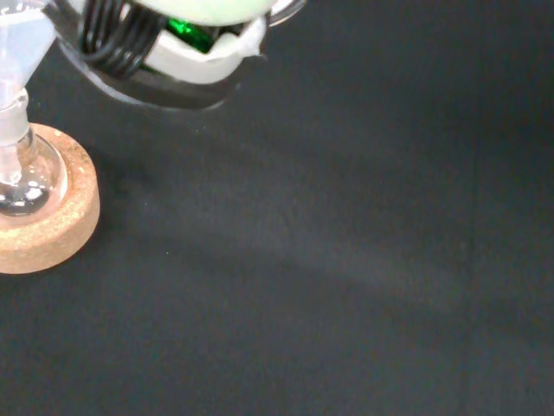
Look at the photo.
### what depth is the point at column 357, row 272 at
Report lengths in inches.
12.9 in

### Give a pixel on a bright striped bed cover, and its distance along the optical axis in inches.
I can't spot any bright striped bed cover.

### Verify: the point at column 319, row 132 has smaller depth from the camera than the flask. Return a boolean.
false

